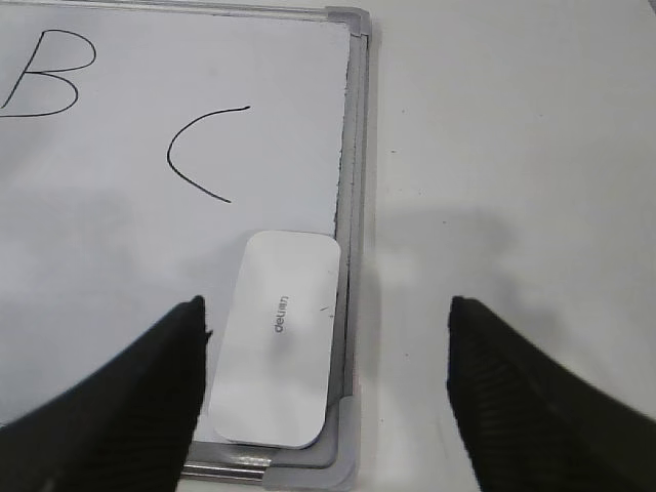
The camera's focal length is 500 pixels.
the white eraser seen at (277, 336) fingertip range: 7.0 in.
